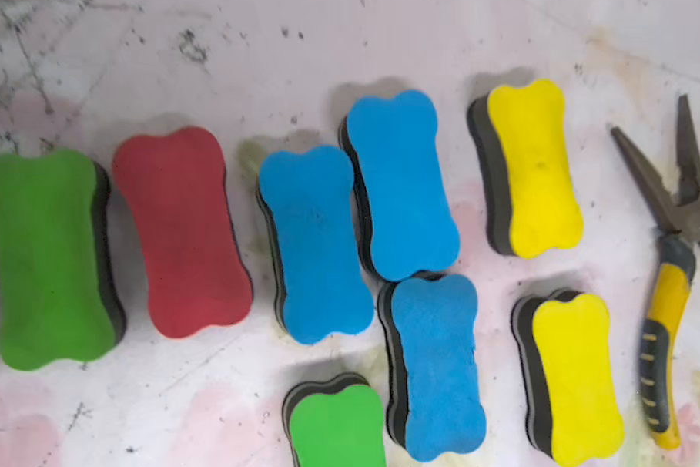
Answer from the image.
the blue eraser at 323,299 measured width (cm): 3
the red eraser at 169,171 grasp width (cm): 3
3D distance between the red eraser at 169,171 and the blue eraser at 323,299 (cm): 7
